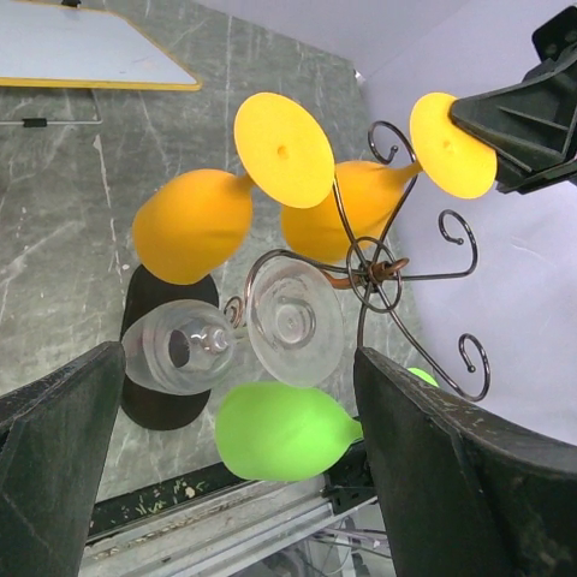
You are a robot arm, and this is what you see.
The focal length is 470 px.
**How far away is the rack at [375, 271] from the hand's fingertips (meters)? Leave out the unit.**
0.206

